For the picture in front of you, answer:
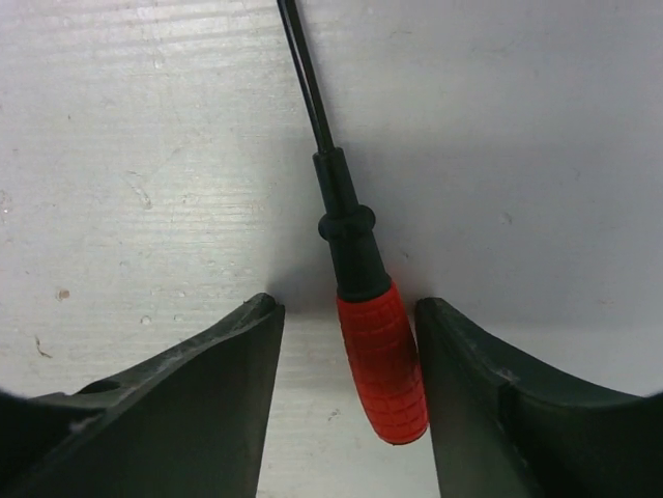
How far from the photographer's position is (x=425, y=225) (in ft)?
0.448

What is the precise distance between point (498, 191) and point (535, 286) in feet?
0.120

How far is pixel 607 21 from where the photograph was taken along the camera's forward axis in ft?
0.353

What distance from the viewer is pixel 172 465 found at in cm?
6.6

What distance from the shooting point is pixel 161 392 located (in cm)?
7.2

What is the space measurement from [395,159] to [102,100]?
83 millimetres

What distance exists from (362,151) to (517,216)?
5.1cm

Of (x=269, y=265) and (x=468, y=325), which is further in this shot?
(x=269, y=265)

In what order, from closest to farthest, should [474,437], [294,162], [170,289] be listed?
[474,437] < [294,162] < [170,289]

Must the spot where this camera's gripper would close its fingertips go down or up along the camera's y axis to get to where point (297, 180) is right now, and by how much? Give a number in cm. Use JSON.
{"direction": "up", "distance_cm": 3.8}

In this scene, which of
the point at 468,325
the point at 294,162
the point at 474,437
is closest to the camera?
the point at 474,437

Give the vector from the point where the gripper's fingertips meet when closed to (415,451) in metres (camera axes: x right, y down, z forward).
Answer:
(0.029, 0.065, 0.032)

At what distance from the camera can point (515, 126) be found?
0.121 meters

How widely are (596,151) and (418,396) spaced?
0.297ft

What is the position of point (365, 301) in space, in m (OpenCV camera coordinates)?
(0.010, 0.015, 0.131)

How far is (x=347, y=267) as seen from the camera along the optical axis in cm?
13.0

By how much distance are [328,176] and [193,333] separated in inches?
3.11

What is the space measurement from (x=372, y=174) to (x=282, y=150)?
0.027 meters

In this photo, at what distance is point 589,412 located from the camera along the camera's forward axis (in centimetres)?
4.0

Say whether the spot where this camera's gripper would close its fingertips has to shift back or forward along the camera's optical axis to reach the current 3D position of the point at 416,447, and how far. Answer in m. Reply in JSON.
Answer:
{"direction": "forward", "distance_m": 0.030}

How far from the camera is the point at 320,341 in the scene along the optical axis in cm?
16.0

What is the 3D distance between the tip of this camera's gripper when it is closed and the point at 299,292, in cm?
1.6

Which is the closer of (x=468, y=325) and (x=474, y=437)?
(x=474, y=437)

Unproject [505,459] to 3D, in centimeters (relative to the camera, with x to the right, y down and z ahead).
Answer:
(2.5, 3.0, 6.4)

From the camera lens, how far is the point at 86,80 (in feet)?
0.411

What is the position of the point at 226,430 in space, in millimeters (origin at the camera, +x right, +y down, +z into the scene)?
(-21, 36, 90)

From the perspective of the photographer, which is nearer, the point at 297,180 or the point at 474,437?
the point at 474,437
